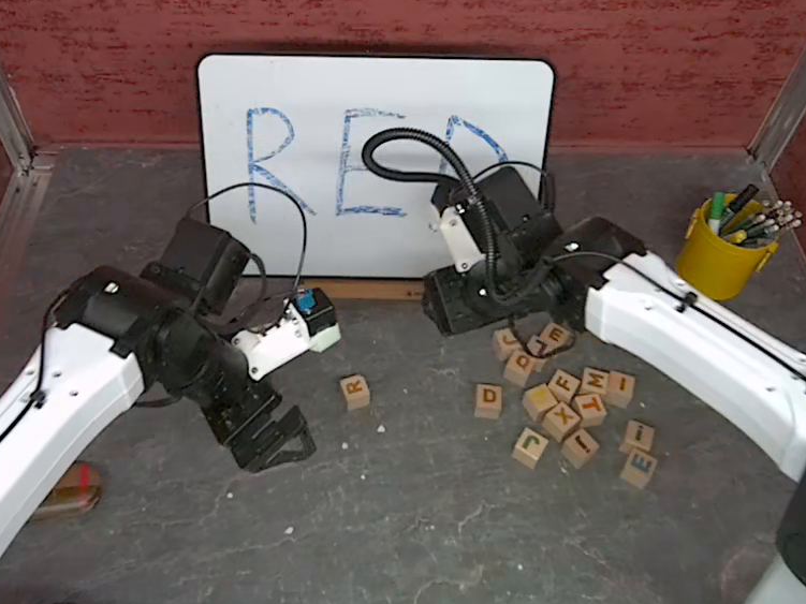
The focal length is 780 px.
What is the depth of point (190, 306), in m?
0.565
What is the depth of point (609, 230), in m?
0.612
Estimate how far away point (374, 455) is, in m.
0.916
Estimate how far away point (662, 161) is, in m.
1.235
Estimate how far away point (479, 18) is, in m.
1.078
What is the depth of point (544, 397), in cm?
93.9
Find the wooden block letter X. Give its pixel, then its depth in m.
(559, 422), 0.915 m
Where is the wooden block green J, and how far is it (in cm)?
(530, 443), 90.1 cm
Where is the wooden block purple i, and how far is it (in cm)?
(581, 445), 90.1 cm
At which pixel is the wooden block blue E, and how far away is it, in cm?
(638, 467), 88.6 cm
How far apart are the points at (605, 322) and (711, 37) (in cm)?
70.0
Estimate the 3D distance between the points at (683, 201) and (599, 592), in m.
0.601
